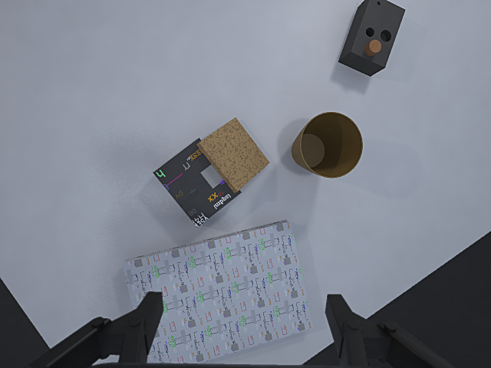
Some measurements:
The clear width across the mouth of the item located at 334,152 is 0.083 metres.
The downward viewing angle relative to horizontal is 81°.
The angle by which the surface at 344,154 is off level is 80°.
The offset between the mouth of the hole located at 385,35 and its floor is 0.012 metres.
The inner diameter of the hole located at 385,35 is 0.018 metres.
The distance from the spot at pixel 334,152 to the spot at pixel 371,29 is 0.191 metres.
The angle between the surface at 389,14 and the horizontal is 0°.
